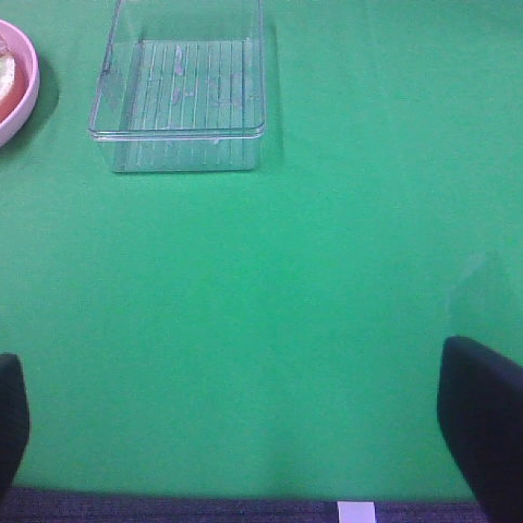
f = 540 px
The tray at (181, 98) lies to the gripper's left.
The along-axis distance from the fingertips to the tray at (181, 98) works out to 39.5 cm.
